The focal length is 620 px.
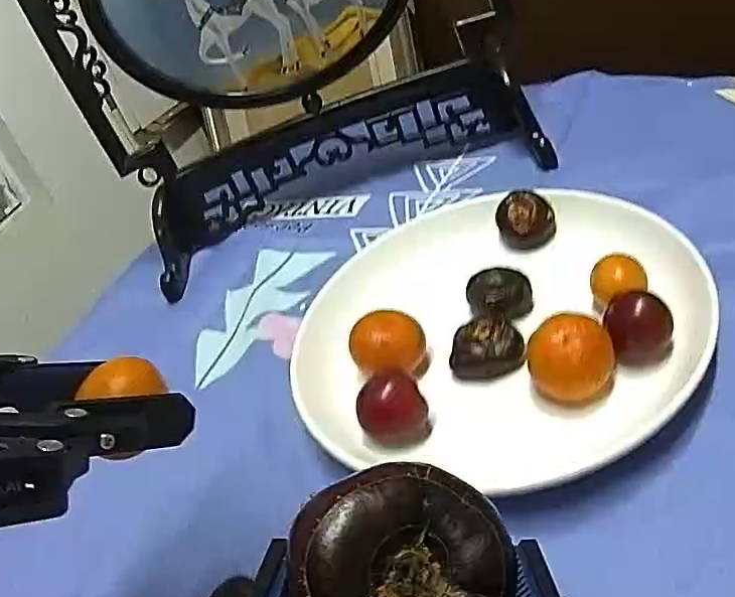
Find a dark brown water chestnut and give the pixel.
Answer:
(401,578)

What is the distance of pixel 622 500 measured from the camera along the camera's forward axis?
0.266 meters

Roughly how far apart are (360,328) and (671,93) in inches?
17.43

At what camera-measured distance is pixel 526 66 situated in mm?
1202

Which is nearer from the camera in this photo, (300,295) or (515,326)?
(515,326)

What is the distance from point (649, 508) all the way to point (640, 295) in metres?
0.112

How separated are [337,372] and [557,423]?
14.4 centimetres

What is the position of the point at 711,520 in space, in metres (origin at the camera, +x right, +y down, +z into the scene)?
(0.158, 0.097, 0.239)

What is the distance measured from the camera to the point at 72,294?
1433 millimetres

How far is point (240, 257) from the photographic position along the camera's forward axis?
597 millimetres

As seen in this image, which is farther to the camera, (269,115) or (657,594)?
(269,115)

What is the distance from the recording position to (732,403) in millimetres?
282

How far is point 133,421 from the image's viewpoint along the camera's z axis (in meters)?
0.183

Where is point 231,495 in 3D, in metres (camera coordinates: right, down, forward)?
(-0.085, 0.119, 0.361)

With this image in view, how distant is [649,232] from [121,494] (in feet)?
1.312

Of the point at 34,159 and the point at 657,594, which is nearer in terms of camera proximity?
the point at 657,594

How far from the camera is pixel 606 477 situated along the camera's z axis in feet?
0.918

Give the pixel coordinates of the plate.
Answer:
(691, 359)

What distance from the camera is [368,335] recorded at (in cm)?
36.1
